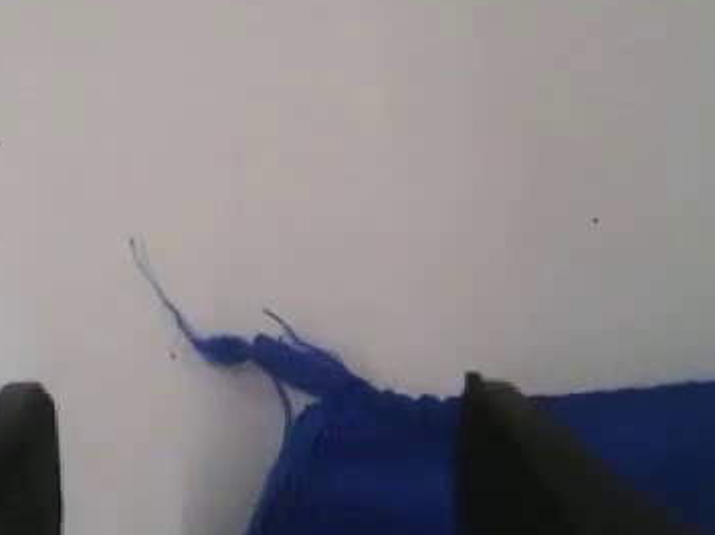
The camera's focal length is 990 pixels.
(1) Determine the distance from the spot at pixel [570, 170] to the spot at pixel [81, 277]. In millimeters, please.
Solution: Around 103 mm.
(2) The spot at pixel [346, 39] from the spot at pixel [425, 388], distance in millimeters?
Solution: Best guess: 89 mm.
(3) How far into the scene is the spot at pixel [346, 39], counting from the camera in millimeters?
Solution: Around 231 mm.
